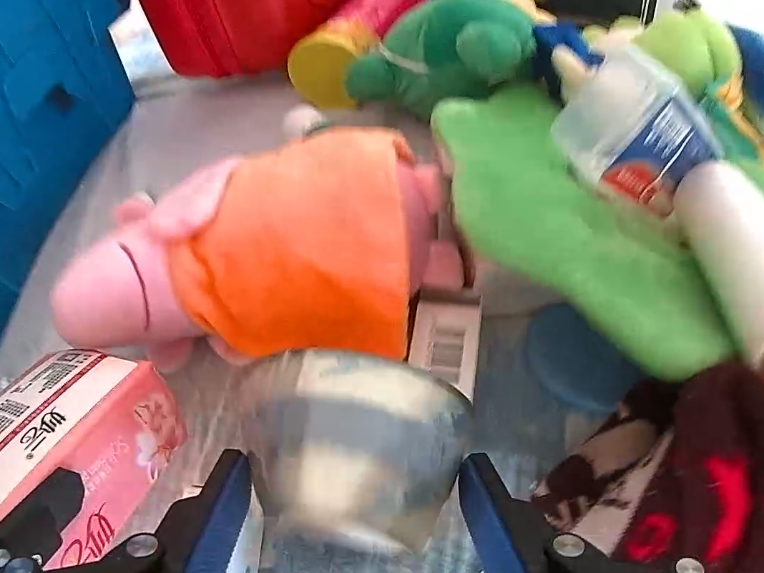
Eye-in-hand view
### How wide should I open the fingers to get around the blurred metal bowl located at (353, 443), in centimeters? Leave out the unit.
5.7

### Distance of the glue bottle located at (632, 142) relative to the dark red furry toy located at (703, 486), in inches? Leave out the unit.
4.5

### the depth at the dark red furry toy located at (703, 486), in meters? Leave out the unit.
0.088

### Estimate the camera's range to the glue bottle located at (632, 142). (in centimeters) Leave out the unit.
11.8

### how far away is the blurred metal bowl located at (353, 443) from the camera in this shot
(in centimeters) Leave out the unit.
9.4

